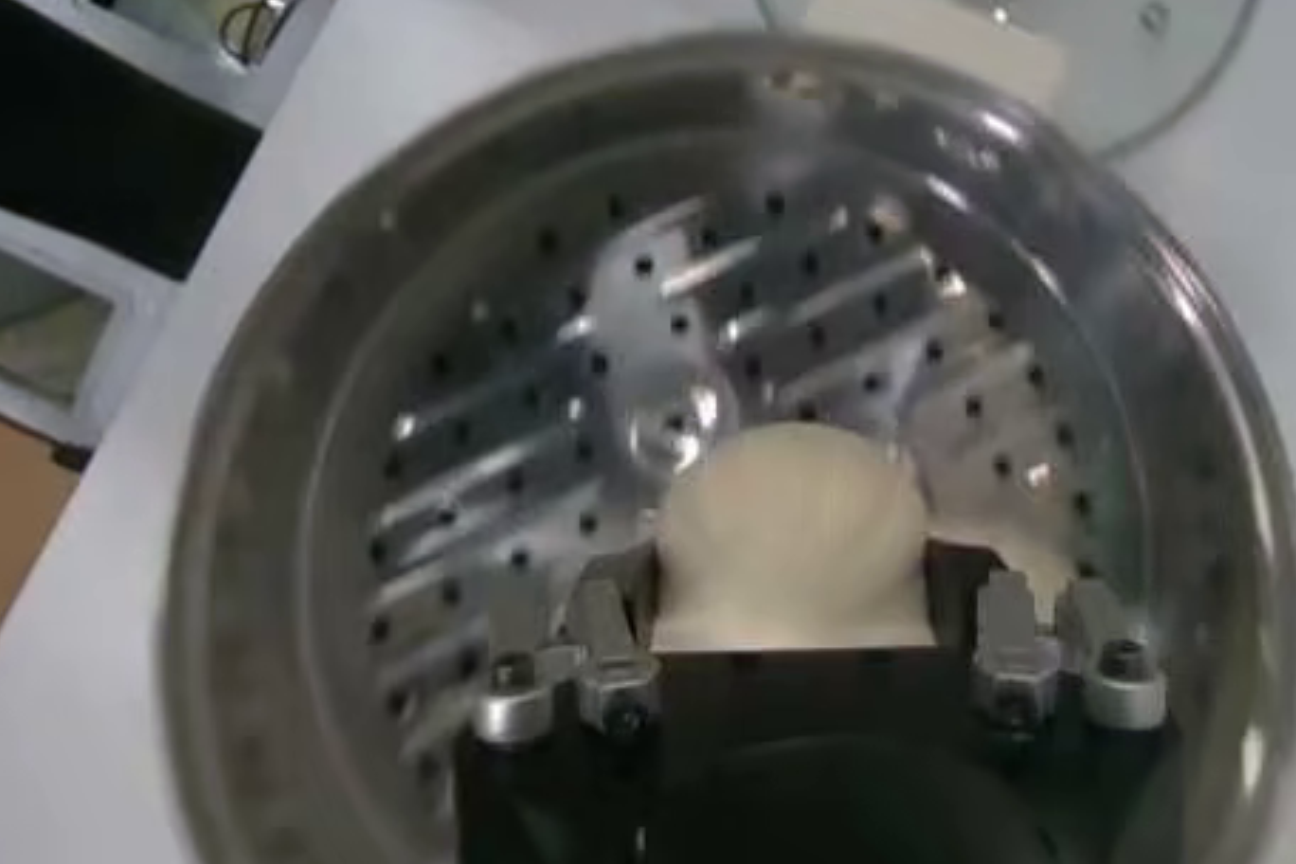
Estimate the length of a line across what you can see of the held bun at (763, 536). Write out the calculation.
Actual size: about 6.7 cm
Edges: (658, 538), (928, 533)
Apparent size = sqrt((928 - 658)^2 + (538 - 533)^2) = 270 px
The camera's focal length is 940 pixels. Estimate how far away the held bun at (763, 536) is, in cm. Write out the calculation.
Distance = focal length * actual size / apparent size = 940 * 6.7 / 270 = 23.3 cm
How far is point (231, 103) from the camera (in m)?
0.97
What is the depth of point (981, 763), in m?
0.14
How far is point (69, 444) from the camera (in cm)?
93.5
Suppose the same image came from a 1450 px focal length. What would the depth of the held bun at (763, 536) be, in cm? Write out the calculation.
Distance = focal length * actual size / apparent size = 1450 * 6.7 / 270 = 36.0 cm
